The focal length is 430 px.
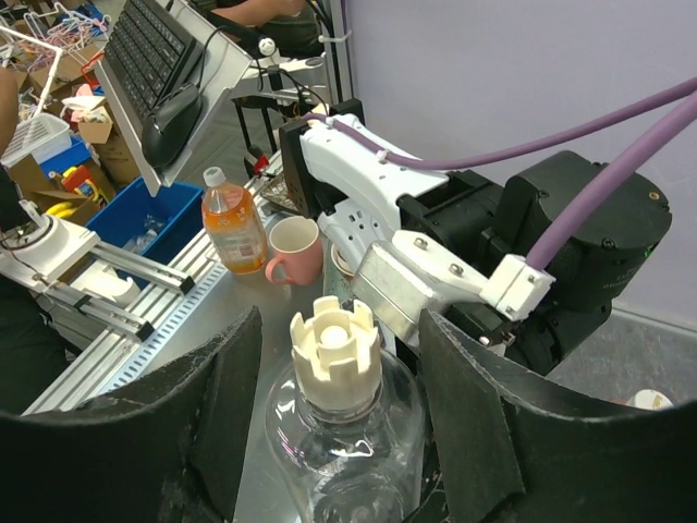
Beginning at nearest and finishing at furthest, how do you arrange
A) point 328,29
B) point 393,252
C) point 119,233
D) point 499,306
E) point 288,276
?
1. point 499,306
2. point 393,252
3. point 328,29
4. point 288,276
5. point 119,233

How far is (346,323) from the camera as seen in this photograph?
149 millimetres

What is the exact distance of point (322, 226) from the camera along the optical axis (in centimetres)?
50.3

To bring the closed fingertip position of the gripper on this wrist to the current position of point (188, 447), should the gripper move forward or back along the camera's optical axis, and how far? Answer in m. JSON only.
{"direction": "back", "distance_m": 0.070}

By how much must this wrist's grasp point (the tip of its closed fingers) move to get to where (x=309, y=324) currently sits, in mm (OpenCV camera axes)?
(-11, 1, 2)

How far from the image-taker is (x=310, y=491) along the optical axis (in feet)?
0.52

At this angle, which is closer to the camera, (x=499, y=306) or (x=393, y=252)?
(x=499, y=306)

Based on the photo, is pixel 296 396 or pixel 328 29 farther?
pixel 328 29

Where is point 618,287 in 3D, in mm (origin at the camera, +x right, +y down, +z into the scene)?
(128, 12, 199)

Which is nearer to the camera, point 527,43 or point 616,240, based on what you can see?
point 616,240

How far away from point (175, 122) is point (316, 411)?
42.5 centimetres

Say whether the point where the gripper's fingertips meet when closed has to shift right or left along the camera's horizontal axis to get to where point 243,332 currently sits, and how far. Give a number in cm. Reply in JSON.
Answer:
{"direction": "left", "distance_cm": 2.8}

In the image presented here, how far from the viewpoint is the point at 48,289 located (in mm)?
796

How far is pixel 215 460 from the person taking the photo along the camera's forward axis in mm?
94

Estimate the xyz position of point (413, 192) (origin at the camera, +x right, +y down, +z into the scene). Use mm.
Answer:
(49, -52, 316)

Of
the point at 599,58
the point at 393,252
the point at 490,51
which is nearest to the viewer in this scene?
the point at 393,252

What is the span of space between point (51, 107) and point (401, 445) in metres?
3.31

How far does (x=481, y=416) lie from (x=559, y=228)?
0.08m

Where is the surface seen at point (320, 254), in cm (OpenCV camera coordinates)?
(-4.3, -1.4, 71.7)

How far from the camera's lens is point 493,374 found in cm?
9.0

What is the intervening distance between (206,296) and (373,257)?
65.6cm

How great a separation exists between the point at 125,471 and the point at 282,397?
11.6cm

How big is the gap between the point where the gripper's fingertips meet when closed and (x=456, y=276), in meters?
0.05

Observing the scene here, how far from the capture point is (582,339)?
243 mm

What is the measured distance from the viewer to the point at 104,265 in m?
0.85

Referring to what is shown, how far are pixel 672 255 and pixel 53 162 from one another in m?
2.49

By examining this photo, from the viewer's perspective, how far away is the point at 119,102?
0.62 meters
